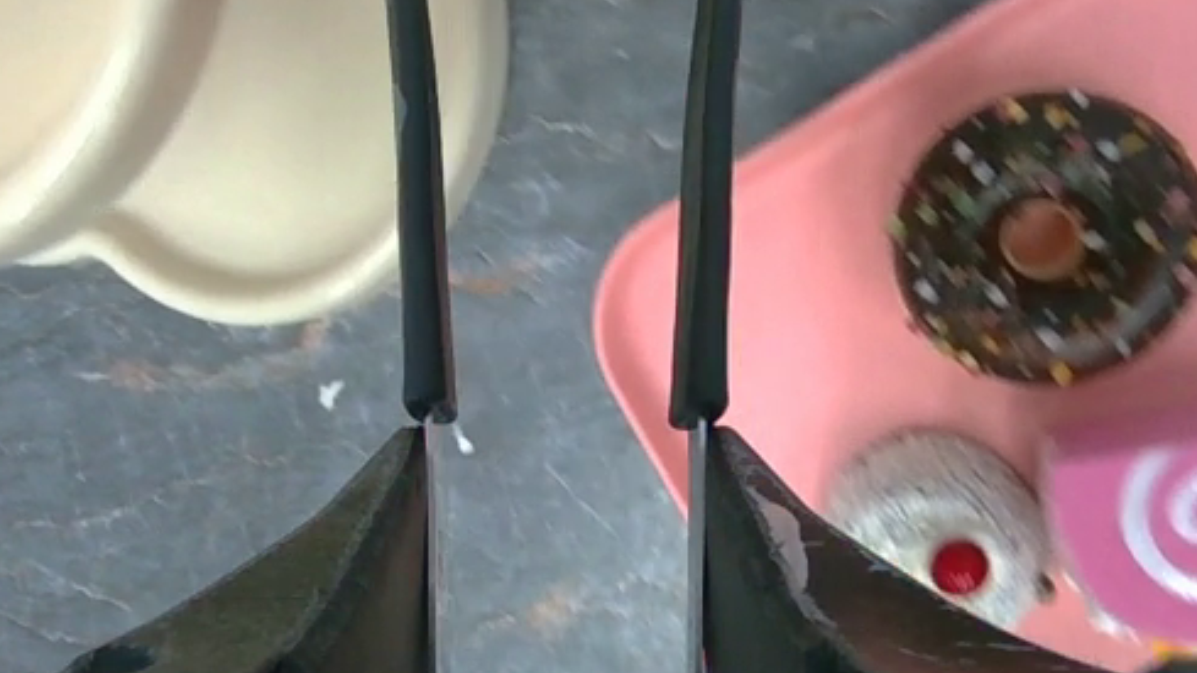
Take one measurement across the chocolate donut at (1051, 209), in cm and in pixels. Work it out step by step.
Actual size ≈ 6.2 cm
Edges: (1050, 94), (1050, 382)
Apparent size = 382 − 94 = 288 px
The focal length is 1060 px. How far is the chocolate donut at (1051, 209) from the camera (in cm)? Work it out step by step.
Depth = focal length × actual size ÷ apparent size = 1060 × 6.2 ÷ 288 = 22.8 cm
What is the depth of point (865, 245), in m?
0.269
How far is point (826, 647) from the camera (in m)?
0.075
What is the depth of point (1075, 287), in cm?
22.9
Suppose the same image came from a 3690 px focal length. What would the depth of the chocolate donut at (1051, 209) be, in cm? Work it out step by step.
Depth = focal length × actual size ÷ apparent size = 3690 × 6.2 ÷ 288 = 79.4 cm
